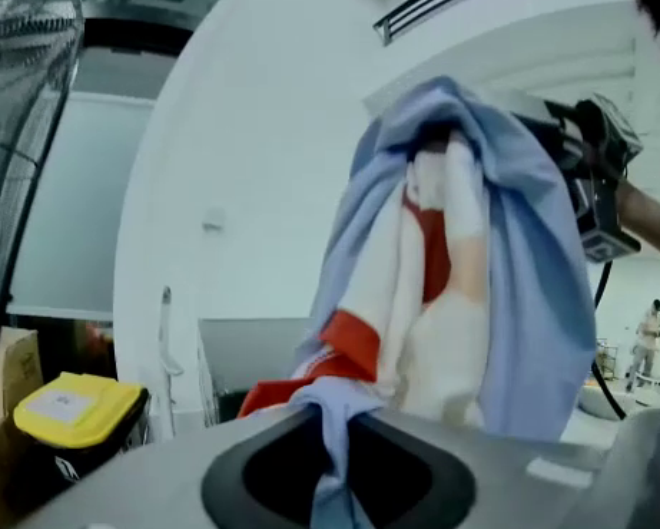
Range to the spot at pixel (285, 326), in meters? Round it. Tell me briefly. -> The depth of the spot at pixel (285, 326) is 0.64 meters.
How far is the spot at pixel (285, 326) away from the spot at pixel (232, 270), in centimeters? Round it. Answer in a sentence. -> The spot at pixel (285, 326) and the spot at pixel (232, 270) sit about 43 centimeters from each other.
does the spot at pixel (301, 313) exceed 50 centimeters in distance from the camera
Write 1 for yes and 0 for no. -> 1
